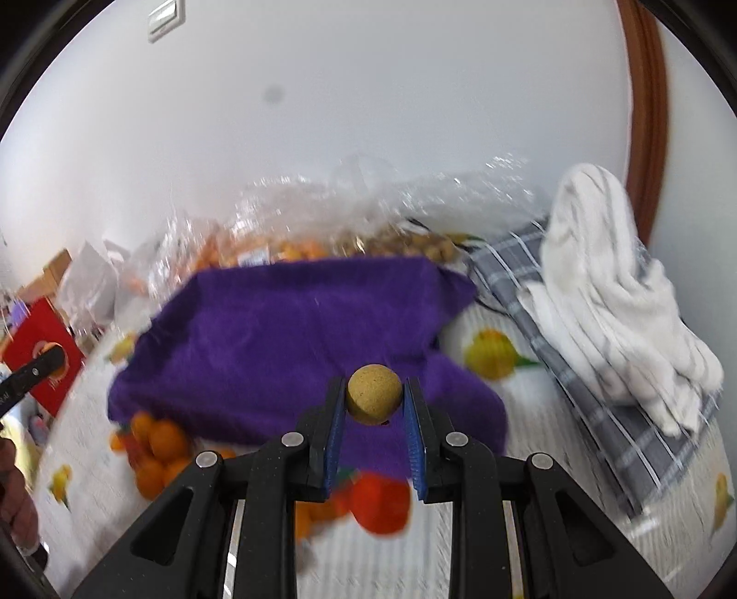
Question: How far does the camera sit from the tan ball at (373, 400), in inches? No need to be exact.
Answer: I'd estimate 4in.

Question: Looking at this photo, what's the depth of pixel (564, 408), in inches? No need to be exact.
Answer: It's about 7in away.

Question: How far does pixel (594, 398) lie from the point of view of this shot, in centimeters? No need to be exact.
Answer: Its depth is about 16cm.

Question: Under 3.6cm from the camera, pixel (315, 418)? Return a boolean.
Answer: False

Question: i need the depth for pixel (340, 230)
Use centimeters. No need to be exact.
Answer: Looks like 36cm.

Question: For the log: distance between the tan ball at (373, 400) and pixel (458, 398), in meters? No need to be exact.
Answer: I get 0.09m.

